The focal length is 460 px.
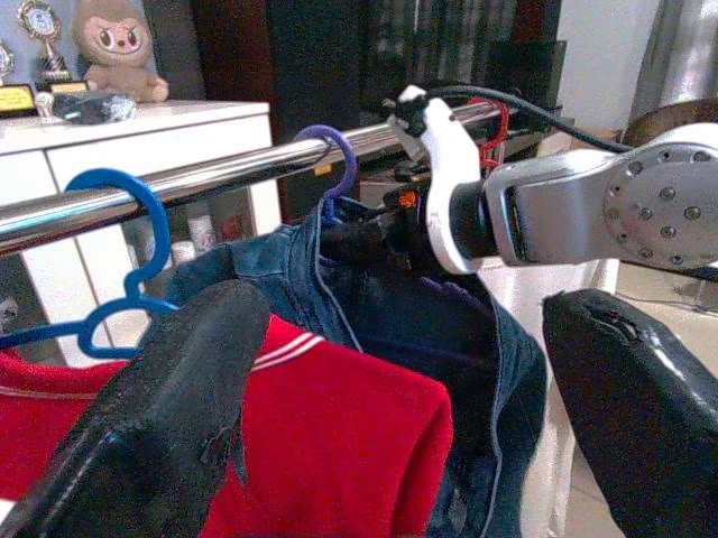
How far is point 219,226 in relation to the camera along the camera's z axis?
887 millimetres

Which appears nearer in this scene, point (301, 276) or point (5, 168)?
point (301, 276)

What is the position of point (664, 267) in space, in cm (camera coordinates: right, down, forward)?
(13.2, -0.1, 19.9)

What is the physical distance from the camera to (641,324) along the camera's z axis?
7.7 centimetres

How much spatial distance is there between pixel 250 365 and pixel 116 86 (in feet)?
3.491

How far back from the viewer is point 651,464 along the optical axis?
0.066 meters

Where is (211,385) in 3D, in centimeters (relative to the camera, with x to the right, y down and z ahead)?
(-2.4, 1.9, 7.3)

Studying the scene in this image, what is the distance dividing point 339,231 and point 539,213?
12.8 cm

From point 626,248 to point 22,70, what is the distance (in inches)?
44.44

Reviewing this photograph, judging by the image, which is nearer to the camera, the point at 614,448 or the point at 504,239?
the point at 614,448

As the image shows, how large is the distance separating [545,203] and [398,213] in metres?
0.085

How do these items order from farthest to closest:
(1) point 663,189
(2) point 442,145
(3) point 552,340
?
1. (2) point 442,145
2. (1) point 663,189
3. (3) point 552,340

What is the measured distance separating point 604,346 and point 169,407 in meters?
0.070

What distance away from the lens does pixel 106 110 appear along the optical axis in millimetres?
697

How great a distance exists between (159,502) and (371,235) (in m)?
0.223

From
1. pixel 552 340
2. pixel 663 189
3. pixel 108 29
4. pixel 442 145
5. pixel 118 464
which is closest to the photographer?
pixel 118 464

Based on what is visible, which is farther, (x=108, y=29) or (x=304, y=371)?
(x=108, y=29)

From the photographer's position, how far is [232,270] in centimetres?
34.2

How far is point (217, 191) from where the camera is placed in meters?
0.254

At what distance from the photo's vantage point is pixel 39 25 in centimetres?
89.3

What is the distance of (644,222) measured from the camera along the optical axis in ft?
0.640

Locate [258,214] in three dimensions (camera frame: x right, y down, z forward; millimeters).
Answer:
(-199, -103, 869)

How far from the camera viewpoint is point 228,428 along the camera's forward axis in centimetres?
7.7
